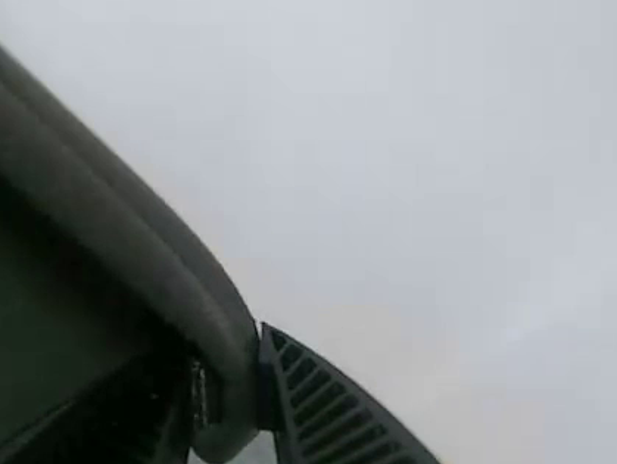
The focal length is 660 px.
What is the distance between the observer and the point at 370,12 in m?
0.49

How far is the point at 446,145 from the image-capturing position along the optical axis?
1.861ft

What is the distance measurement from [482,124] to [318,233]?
0.17 meters

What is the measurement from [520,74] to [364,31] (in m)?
0.13

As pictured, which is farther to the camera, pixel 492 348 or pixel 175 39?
pixel 492 348

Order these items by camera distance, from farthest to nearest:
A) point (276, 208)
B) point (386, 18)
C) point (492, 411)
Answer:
point (492, 411)
point (276, 208)
point (386, 18)

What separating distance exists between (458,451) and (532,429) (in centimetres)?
8.9

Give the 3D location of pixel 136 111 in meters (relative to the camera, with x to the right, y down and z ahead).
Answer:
(-0.140, -0.098, 0.534)

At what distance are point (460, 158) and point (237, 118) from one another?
19.4cm

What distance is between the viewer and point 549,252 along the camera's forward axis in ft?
2.12

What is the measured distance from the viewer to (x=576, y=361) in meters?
0.65

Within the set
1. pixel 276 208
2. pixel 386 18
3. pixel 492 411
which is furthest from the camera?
pixel 492 411

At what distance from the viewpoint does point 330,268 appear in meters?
0.64

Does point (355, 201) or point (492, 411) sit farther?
point (492, 411)

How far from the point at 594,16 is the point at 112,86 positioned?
0.38 m

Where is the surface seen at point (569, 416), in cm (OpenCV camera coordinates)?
(24.6, 17.4, 63.8)

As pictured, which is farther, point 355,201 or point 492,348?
point 492,348

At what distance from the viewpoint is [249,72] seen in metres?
0.52

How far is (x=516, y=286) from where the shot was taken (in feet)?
2.20

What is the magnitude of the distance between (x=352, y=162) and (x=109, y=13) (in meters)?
0.23

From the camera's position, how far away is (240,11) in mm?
489

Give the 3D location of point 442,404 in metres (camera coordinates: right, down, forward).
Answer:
(0.150, 0.193, 0.751)

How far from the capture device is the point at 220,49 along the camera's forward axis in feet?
1.65
